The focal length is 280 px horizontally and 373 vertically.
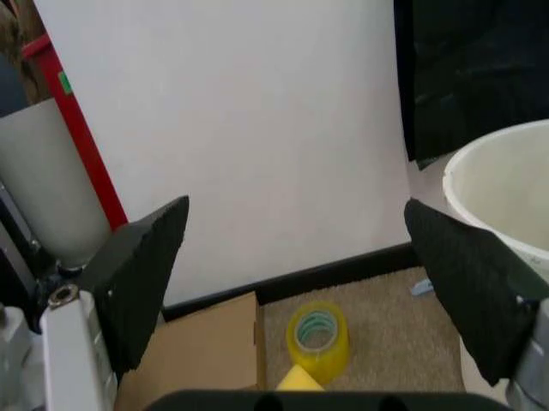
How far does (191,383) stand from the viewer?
0.527 meters

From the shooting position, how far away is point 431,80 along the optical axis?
47.1 centimetres

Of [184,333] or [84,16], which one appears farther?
[184,333]

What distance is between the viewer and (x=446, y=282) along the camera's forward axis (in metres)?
0.095

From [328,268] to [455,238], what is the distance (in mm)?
582

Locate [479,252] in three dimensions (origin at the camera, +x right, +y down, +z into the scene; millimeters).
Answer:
(63, 10, 84)

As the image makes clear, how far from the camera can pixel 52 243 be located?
0.901 m

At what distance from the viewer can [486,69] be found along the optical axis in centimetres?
47.4

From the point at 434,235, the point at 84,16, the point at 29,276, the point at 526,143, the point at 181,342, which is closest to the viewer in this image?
the point at 434,235

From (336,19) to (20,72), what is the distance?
0.978 meters

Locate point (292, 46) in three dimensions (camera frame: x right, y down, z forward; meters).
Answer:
(0.033, -0.219, 0.497)

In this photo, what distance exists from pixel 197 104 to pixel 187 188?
14.3cm

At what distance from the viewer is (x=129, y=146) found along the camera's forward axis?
0.581m

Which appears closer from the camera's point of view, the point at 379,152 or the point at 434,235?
the point at 434,235

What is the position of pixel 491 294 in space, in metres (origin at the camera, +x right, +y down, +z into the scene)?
(0.061, 0.018, 0.077)

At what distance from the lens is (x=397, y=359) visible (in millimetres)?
510

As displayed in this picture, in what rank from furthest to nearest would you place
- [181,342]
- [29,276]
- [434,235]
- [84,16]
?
[29,276] → [181,342] → [84,16] → [434,235]

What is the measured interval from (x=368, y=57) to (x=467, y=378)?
42.9 cm

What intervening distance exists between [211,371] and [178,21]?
19.35 inches

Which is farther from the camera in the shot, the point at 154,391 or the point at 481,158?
the point at 154,391

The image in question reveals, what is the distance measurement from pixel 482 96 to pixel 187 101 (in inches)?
21.48

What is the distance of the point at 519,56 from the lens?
1.517 feet

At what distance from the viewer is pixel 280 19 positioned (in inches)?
18.95
